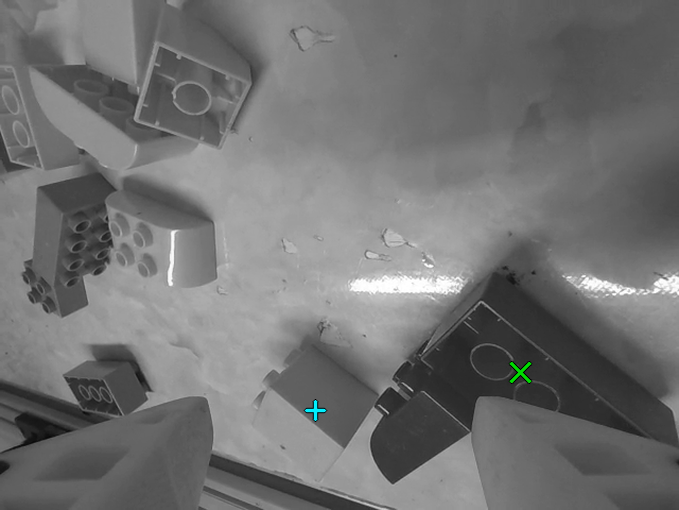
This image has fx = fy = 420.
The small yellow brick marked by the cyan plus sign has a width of 42mm.
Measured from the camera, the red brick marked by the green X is 120mm away.
